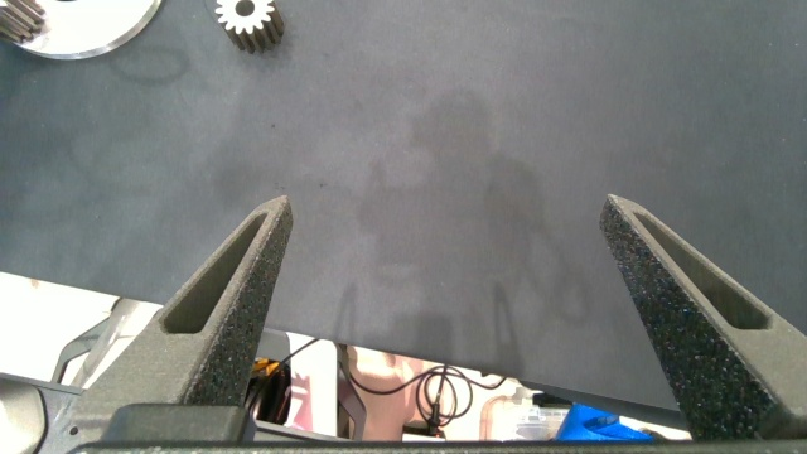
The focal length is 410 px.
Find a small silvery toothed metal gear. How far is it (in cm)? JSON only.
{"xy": [254, 30], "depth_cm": 29.3}
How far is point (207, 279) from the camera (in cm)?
9.1
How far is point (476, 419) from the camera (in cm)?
99.3
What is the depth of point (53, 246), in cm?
28.8
